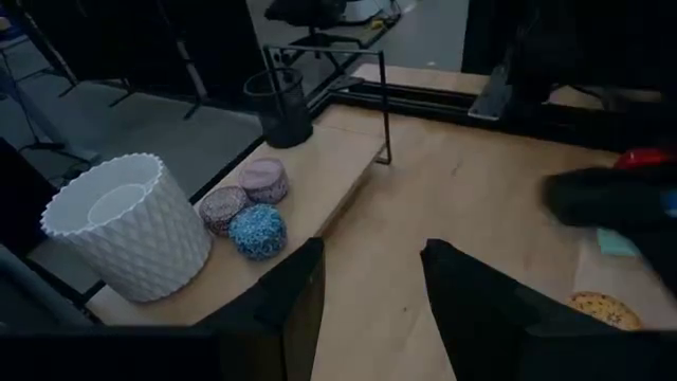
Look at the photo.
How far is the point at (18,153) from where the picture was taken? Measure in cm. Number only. 157.6
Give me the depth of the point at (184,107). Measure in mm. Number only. 2515
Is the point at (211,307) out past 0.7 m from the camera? Nope
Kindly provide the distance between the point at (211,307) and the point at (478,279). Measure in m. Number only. 0.344
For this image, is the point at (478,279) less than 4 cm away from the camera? Nope
